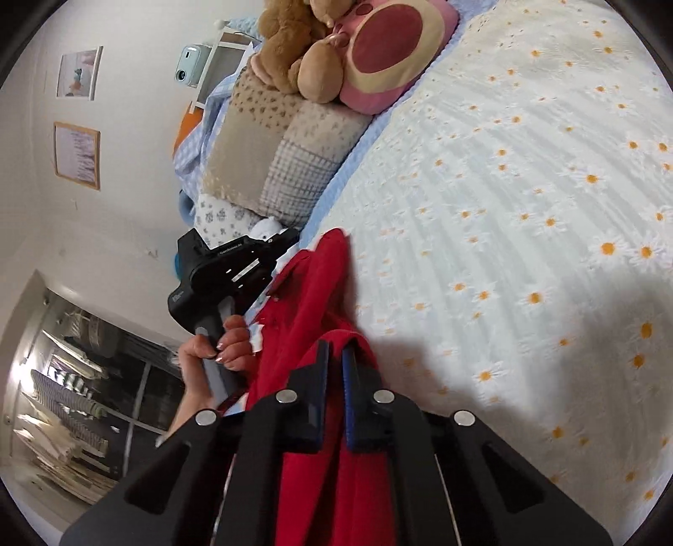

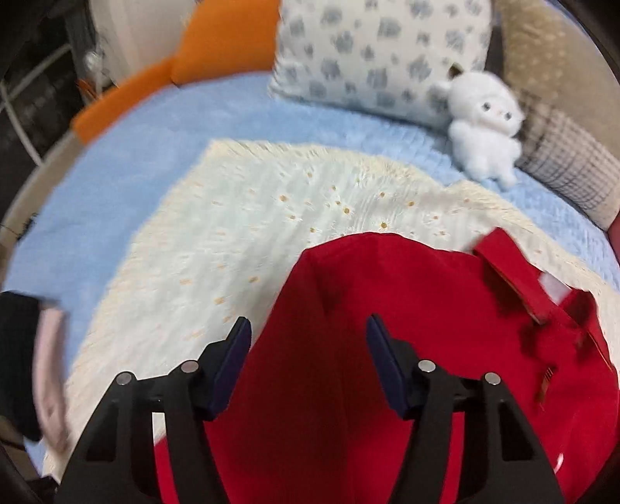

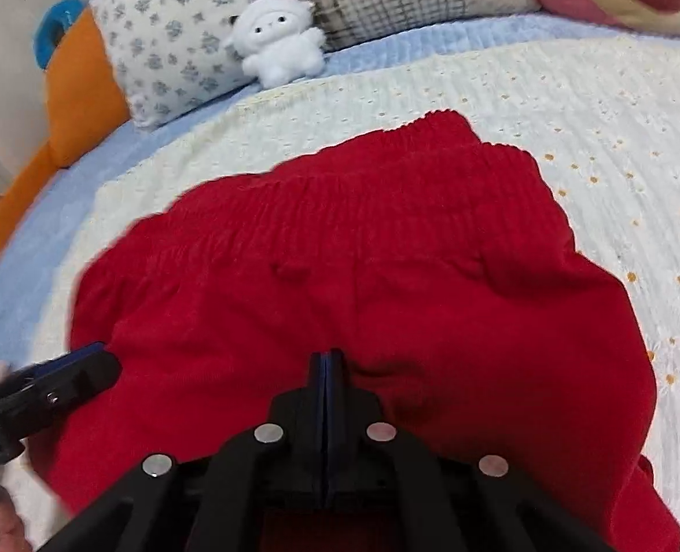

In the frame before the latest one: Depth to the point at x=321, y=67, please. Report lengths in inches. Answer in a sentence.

Measured from the camera, the point at x=321, y=67 is 12.1 inches away.

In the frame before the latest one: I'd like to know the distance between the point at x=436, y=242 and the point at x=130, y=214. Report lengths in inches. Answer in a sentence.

As the crow flies, the point at x=436, y=242 to the point at x=130, y=214 is 15.2 inches.

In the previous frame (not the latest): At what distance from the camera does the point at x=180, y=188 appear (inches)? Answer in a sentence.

The range from the camera to the point at x=180, y=188 is 11.0 inches.

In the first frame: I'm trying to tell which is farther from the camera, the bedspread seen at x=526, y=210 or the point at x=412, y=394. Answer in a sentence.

Comparing the point at x=412, y=394 and the bedspread seen at x=526, y=210, the more distant object is the point at x=412, y=394.

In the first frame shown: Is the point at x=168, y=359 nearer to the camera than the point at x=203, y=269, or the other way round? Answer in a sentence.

Of the point at x=203, y=269 and the point at x=168, y=359, the one in front from the camera's view is the point at x=203, y=269.

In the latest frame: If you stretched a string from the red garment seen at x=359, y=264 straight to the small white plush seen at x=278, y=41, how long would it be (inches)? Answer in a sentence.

Going straight from the red garment seen at x=359, y=264 to the small white plush seen at x=278, y=41 covers 18.3 inches.

